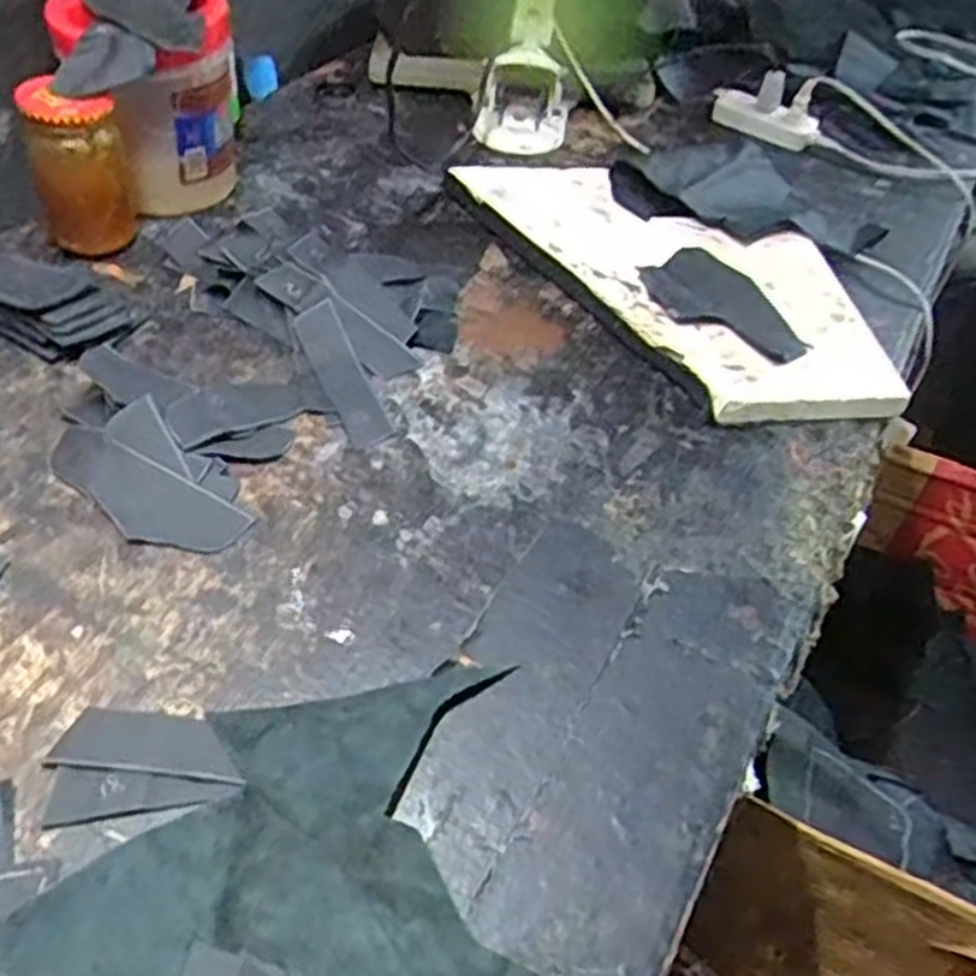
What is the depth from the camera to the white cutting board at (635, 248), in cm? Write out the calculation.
Edge pixels: (450, 170), (904, 407)
Physical size across the line of sight ≈ 39.4 cm
Size in the image = √((904 - 450)² + (407 - 170)²) = 512 px
Focal length ≈ 940 px
Distance = focal length · physical size / size in the image = 940 · 39.4 / 512 = 72.3 cm
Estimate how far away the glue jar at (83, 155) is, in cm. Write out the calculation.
Edge pixels: (51, 74), (96, 257)
Physical size across the line of sight ≈ 13.3 cm
Size in the image = √((96 - 51)² + (257 - 74)²) = 188 px
Distance = focal length · physical size / size in the image = 940 · 13.3 / 188 = 66.5 cm
